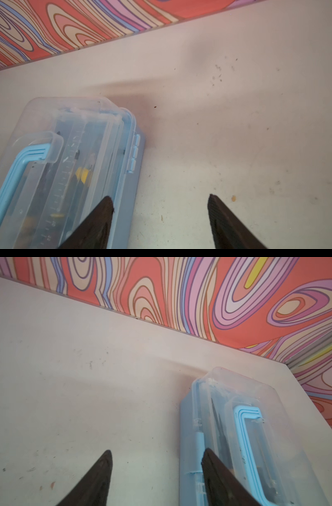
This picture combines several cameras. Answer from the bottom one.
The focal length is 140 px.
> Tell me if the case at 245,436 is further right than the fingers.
Yes
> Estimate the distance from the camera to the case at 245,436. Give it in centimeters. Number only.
18.3
